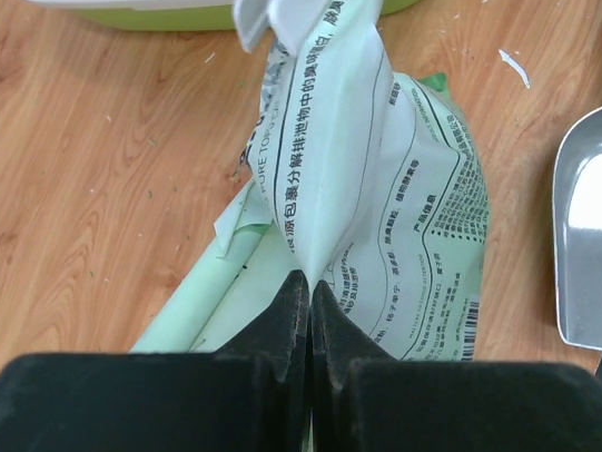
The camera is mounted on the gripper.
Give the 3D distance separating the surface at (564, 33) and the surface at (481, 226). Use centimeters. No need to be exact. roughly 18 centimetres
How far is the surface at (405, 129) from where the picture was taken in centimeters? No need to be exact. Approximately 18 centimetres.
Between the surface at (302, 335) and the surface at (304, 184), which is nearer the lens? That's the surface at (302, 335).
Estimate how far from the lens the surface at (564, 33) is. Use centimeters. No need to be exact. Depth: 28 centimetres.
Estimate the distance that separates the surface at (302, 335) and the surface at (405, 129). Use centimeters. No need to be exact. The distance is about 11 centimetres.
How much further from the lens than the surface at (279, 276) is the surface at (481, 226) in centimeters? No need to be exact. Roughly 5 centimetres farther from the camera.
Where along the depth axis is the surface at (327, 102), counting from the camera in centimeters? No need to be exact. 13 centimetres, roughly.
